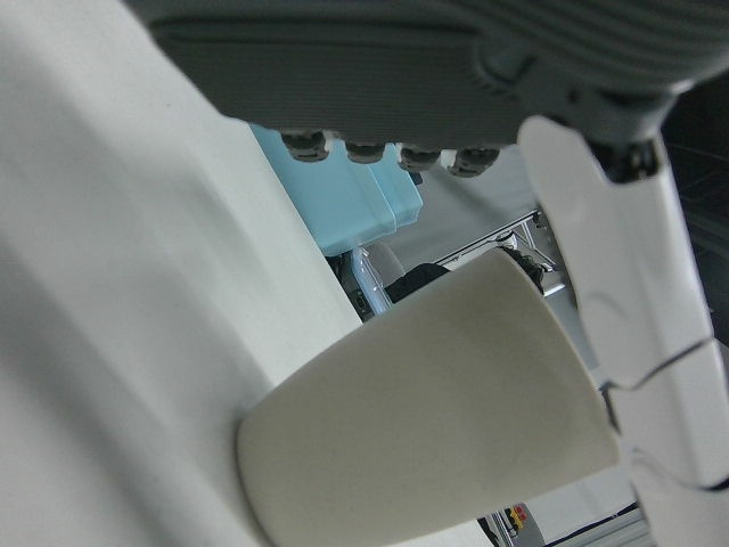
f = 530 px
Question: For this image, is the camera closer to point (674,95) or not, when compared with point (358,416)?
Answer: yes

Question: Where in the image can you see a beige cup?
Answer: (433,423)

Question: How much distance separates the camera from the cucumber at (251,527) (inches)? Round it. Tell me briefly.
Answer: I don't see any cucumber in this image.

